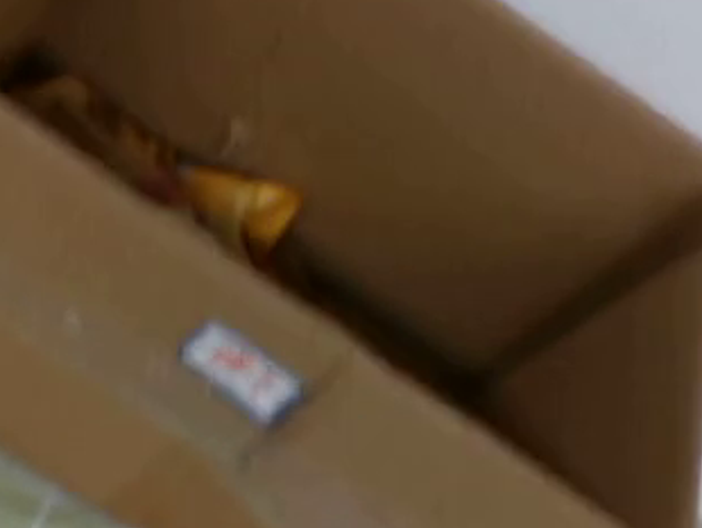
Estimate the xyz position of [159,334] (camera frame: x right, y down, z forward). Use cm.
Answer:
(-6.1, 2.2, 43.6)

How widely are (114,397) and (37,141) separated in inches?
4.50

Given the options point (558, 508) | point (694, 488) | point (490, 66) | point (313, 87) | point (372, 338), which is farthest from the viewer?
point (372, 338)

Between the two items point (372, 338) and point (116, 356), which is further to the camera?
point (372, 338)

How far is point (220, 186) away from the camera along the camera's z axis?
0.613 m

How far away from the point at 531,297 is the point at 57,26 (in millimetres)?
238

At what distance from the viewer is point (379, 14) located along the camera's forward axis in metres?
0.544

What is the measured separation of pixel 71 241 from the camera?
42.2cm

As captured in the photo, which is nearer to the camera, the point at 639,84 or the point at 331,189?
the point at 639,84

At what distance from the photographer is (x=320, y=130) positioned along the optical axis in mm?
596

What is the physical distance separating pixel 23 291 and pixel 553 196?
0.760 ft

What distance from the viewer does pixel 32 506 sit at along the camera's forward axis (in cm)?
53.1

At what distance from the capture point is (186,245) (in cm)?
40.2

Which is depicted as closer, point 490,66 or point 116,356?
point 116,356

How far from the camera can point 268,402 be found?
0.437 m

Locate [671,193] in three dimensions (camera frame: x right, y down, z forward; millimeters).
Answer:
(128, -28, 554)

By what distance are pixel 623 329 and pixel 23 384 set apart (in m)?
0.239

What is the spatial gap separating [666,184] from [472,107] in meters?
0.083

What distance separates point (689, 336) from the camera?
50.8 cm

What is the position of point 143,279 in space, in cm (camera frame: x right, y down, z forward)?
(-6.3, 0.5, 42.0)

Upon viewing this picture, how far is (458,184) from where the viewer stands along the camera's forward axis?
1.935 feet

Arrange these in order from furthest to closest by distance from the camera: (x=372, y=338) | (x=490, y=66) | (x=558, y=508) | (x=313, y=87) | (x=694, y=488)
1. (x=372, y=338)
2. (x=313, y=87)
3. (x=490, y=66)
4. (x=694, y=488)
5. (x=558, y=508)

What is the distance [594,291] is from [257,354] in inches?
8.74
